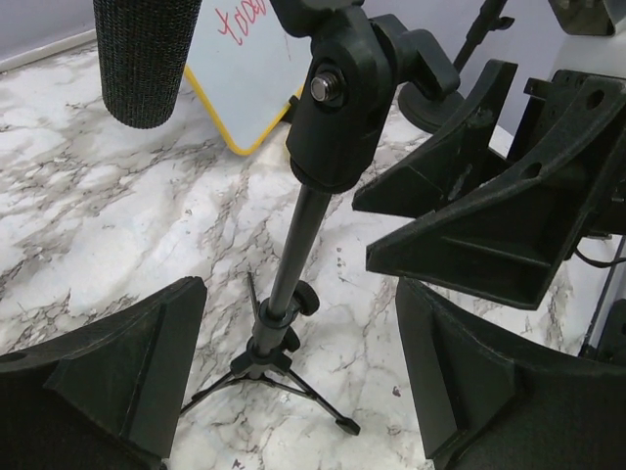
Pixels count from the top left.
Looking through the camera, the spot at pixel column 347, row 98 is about 9.1 centimetres away.
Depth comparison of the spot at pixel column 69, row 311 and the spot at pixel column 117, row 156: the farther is the spot at pixel column 117, row 156.
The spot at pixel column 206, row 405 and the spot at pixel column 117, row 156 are 28.5 centimetres apart.
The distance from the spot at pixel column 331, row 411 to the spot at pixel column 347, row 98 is 27.6 centimetres.
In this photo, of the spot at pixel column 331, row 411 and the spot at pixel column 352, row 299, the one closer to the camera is the spot at pixel column 331, row 411.
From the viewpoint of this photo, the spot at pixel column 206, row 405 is 31.7 centimetres away.
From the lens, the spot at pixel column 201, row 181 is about 42.9 centimetres away.
